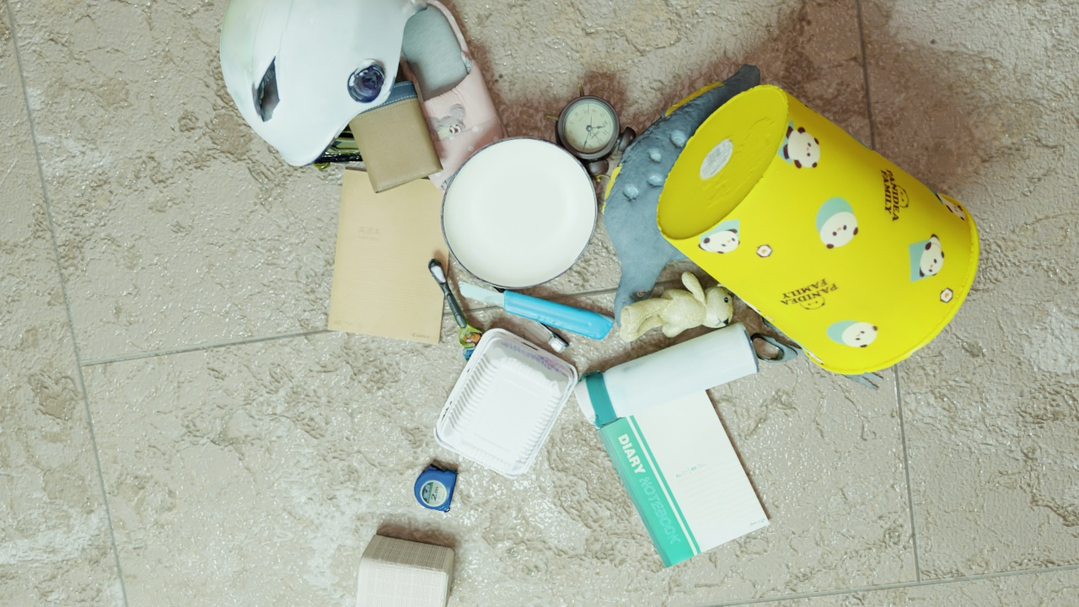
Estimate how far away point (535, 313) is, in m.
0.970
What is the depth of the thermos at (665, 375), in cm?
96.5
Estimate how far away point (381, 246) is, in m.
0.996
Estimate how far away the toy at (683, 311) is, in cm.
94.1
